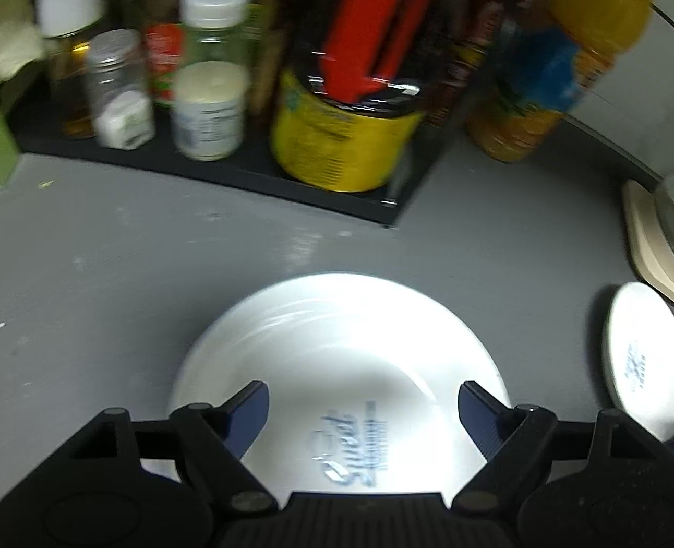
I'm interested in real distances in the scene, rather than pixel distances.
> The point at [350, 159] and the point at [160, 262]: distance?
Around 14.5 centimeters.
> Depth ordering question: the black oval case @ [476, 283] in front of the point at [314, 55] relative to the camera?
This photo doesn't show any black oval case.
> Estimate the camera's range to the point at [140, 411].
Approximately 20.8 centimeters.
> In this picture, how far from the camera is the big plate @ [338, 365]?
Looks like 23.9 centimeters.
